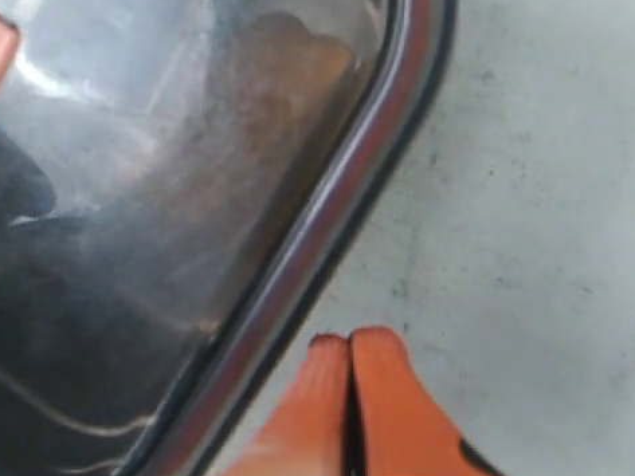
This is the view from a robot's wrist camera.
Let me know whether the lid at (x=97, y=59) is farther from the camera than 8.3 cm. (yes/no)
yes
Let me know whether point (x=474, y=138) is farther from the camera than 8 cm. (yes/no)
yes
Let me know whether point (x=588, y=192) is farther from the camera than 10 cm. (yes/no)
yes
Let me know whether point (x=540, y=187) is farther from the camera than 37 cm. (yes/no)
no
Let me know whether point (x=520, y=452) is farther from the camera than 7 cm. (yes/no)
yes
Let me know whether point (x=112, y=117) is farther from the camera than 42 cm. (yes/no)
no
